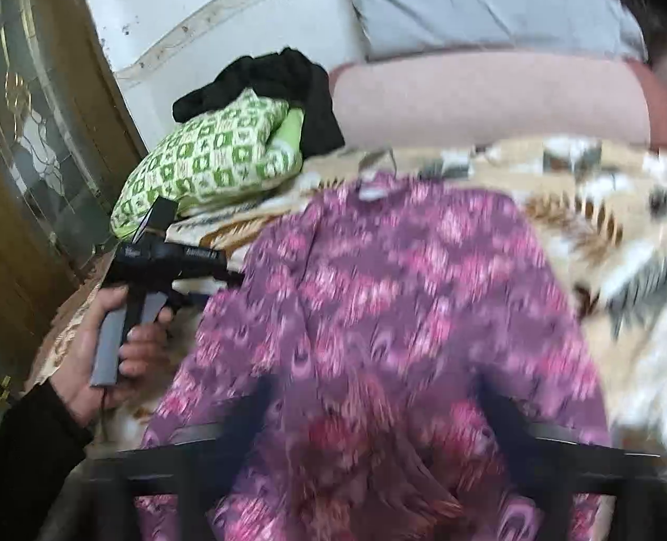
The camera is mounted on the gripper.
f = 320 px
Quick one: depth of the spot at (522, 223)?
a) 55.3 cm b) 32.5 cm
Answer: b
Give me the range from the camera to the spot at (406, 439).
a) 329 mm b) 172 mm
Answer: b
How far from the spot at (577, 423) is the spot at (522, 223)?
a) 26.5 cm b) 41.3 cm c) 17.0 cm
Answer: a
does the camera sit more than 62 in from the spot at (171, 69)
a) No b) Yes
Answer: a
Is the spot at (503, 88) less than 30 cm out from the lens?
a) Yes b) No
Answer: b
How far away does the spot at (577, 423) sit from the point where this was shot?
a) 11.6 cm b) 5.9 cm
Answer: a
